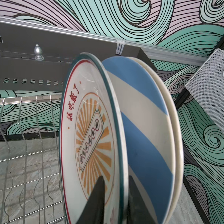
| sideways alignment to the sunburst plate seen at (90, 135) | 0.027 m to the left. |
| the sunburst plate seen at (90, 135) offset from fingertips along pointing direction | 0.062 m. |
